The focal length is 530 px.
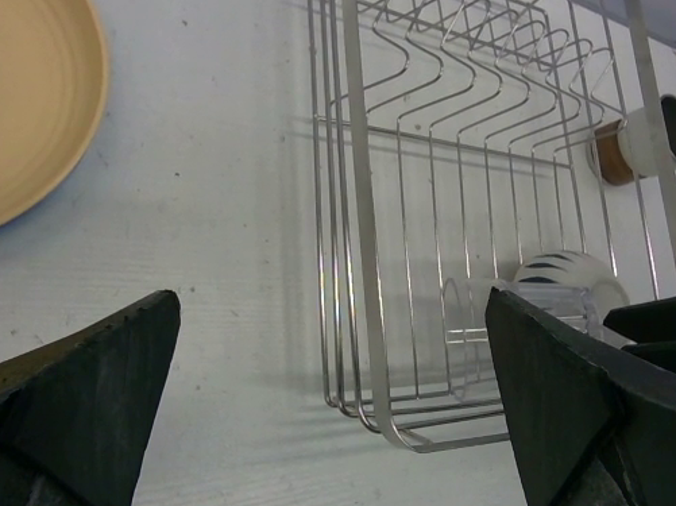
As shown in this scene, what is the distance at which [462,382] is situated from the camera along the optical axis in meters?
0.410

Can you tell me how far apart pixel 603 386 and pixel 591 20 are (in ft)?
2.223

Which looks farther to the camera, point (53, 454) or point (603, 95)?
point (603, 95)

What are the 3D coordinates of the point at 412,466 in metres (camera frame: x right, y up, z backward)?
(0.053, -0.153, -0.379)

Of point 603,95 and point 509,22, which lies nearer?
point 509,22

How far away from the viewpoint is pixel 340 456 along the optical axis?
0.354 meters

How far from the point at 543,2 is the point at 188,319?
1.697ft

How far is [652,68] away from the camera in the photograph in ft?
1.449

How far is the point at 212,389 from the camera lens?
32.2 centimetres

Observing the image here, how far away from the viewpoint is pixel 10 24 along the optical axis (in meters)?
0.279

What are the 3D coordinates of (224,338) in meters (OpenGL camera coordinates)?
(-0.070, -0.053, -0.331)

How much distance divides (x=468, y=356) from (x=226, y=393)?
19.4 centimetres

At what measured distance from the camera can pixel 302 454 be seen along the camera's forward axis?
1.122 feet

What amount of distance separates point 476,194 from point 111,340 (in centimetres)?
39.3

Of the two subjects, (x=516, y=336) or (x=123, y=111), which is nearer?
(x=516, y=336)

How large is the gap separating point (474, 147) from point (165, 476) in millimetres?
354

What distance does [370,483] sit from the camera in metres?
0.360

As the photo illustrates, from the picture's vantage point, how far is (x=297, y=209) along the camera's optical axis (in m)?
0.373

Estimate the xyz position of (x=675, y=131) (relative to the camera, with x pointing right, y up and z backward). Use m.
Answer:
(0.348, 0.125, -0.523)

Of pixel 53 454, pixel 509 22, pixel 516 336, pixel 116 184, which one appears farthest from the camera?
pixel 509 22

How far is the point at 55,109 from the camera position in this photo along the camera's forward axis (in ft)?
0.927

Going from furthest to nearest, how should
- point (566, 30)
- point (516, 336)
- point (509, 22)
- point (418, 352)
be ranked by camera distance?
point (566, 30)
point (509, 22)
point (418, 352)
point (516, 336)

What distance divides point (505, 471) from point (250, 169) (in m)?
0.308
